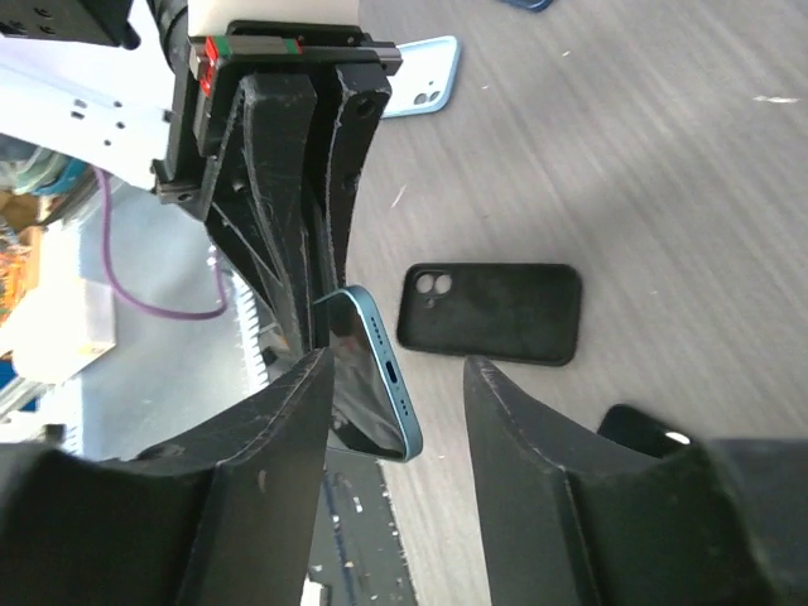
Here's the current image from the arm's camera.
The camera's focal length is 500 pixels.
**Question:** Sideways move to line up with the phone, please.
**Answer:** left 1.0 centimetres

**Question:** What forward advance puts the fingertips level with the case?
**Answer:** around 16.0 centimetres

**Question:** tcp to the phone along the approach axis, how far
**Answer:** around 1.6 centimetres

